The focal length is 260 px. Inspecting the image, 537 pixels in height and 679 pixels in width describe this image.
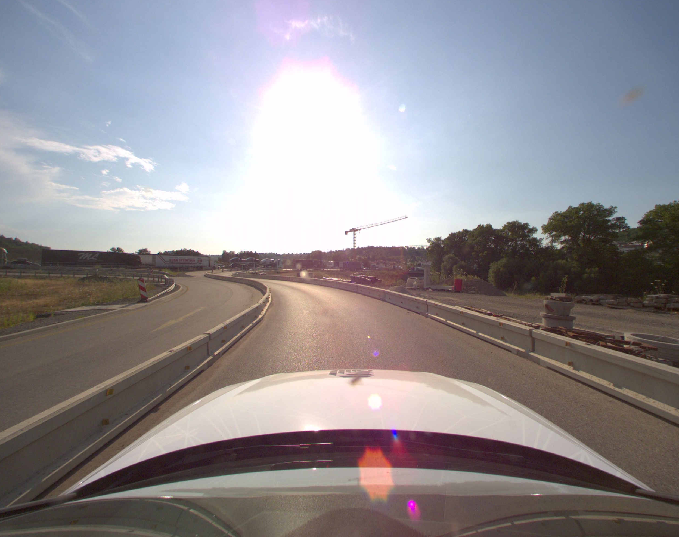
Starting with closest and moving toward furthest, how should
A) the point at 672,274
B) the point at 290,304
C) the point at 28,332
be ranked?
the point at 28,332 → the point at 290,304 → the point at 672,274

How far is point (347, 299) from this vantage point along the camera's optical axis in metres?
13.1

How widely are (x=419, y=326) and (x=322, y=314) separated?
348 cm

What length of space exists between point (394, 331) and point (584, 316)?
710 cm

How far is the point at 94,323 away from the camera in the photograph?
849 cm

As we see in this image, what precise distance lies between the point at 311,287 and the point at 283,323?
13288 millimetres

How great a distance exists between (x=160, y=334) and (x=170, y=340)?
0.99 metres

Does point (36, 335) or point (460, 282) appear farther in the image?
point (460, 282)

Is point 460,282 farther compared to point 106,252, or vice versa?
point 106,252

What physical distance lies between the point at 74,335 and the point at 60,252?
73934 mm

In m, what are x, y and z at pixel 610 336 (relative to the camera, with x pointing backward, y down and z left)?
(-4.82, 1.27, -5.14)

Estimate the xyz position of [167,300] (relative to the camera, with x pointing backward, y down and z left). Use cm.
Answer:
(-1498, 175, 950)

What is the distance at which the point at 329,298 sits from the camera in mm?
13461

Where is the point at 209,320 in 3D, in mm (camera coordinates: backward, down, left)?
(-8594, 1628, 4127)

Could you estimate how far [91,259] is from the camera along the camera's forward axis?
62062 millimetres

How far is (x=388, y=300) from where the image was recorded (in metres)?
11.4

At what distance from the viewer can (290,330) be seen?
6.88 metres

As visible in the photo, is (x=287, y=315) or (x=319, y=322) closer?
(x=319, y=322)

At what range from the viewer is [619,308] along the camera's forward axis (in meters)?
9.94

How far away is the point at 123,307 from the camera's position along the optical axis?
12.7m

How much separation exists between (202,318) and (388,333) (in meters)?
6.29

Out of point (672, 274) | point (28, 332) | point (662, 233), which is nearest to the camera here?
point (28, 332)

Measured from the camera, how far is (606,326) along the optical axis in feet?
23.3
